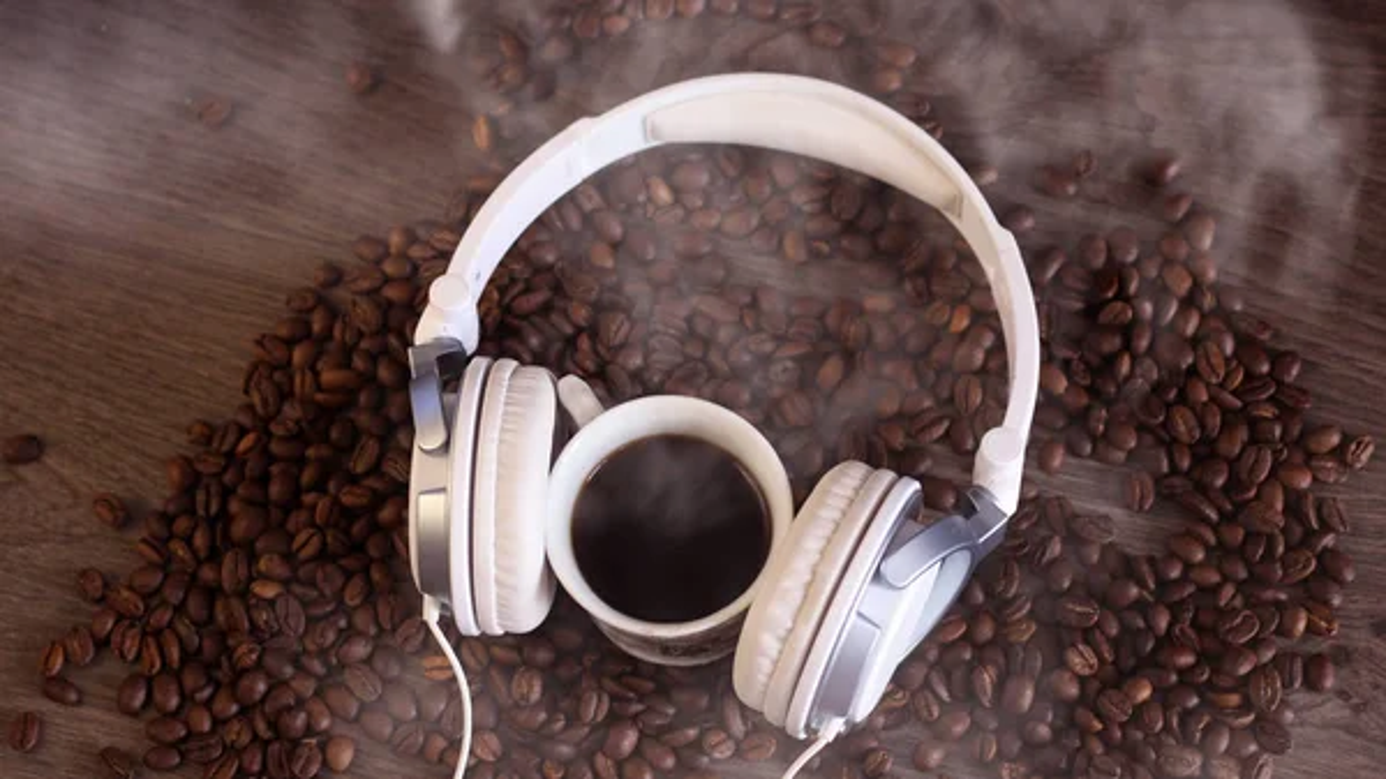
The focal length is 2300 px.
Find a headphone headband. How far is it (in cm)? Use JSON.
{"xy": [775, 130], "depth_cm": 65.1}
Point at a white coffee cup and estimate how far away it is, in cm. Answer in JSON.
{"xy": [610, 442], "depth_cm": 65.5}
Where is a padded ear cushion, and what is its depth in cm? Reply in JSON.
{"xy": [465, 493], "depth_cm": 58.6}
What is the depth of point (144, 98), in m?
0.745
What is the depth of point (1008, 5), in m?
0.744
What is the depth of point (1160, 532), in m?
0.688
